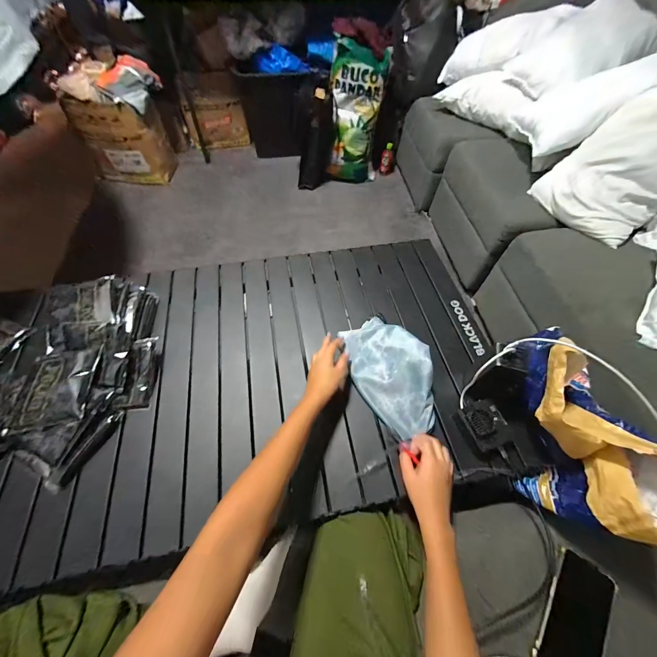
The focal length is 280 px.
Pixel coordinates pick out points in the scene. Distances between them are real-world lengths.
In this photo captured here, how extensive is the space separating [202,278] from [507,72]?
1.435 metres

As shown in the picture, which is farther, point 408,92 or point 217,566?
point 408,92

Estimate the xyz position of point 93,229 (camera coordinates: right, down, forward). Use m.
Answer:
(-1.213, -0.508, 1.460)

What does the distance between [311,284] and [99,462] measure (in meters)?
0.544

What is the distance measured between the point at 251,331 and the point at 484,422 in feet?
1.616

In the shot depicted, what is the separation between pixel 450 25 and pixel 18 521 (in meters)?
2.227

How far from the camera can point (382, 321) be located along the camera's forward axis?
62.8 centimetres

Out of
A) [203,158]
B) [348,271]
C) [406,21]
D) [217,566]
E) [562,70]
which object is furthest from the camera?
[203,158]

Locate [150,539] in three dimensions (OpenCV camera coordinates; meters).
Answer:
(-0.280, 0.330, 0.444)

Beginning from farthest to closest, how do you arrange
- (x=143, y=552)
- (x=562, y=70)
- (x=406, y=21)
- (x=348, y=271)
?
(x=406, y=21)
(x=562, y=70)
(x=348, y=271)
(x=143, y=552)

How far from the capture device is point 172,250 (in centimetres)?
132.5

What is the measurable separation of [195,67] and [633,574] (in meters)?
2.535

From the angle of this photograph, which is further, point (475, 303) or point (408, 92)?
point (408, 92)

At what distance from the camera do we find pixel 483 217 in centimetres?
122.5

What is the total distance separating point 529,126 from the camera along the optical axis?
0.976 m

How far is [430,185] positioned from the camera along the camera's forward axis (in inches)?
55.31

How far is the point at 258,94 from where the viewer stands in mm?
1704

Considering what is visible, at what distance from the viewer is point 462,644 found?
0.325 metres

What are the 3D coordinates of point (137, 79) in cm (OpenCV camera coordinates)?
(-95.0, -124.0, 140.9)

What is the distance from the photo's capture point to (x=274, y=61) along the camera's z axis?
142.6 cm

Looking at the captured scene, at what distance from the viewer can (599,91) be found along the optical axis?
0.964m

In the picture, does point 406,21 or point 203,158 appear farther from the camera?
point 203,158

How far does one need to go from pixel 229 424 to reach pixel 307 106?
153.3 centimetres
